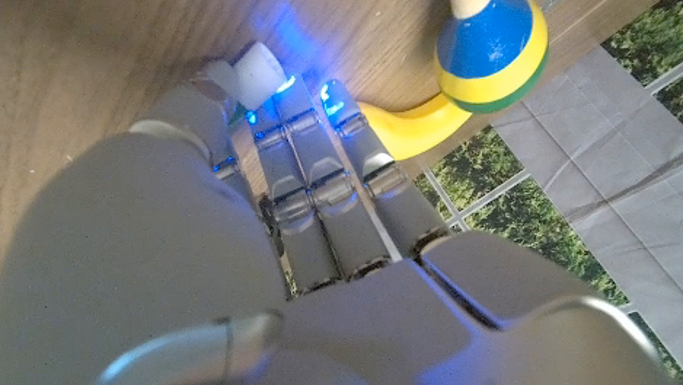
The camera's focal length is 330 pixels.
(1) Camera-to-point at x=600, y=258 range? Reply in plain English.
Solution: The z-distance from the camera to the point at x=600, y=258 is 47.6cm.
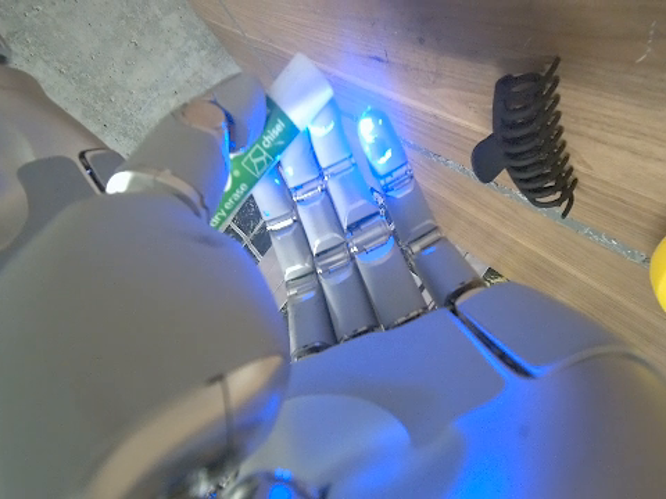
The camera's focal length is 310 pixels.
(2) Camera-to-point at x=620, y=122 range? Reply in plain English.
Solution: The z-distance from the camera to the point at x=620, y=122 is 17.2cm.
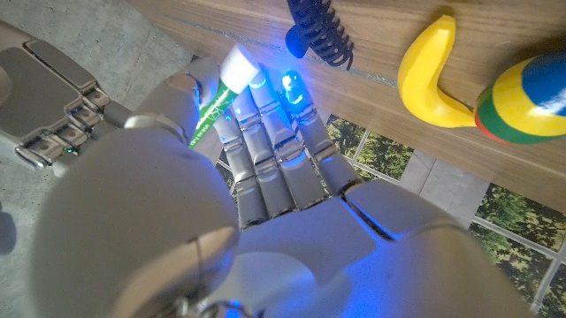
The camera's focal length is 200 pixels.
(3) Camera-to-point at x=483, y=104 range? Reply in plain English.
Solution: The z-distance from the camera to the point at x=483, y=104 is 16.2cm.
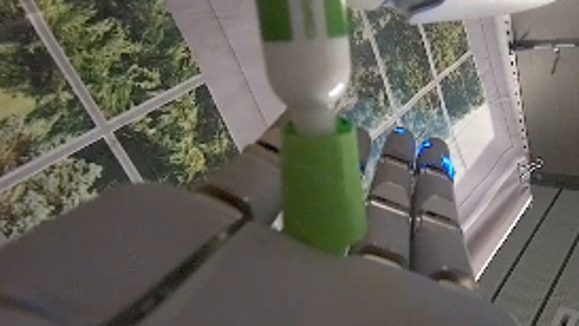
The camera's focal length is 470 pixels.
(4) Camera-to-point at x=474, y=227 range? Reply in plain English.
Solution: The z-distance from the camera to the point at x=474, y=227 is 103.8cm.
